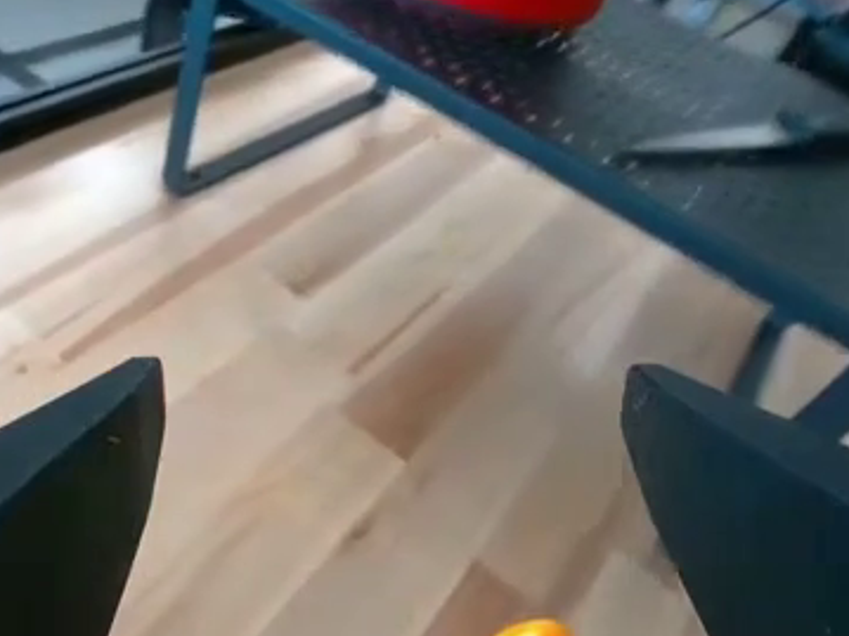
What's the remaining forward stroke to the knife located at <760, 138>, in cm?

22.2

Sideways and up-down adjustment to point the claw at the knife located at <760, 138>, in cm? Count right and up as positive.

(17.1, 0.1)

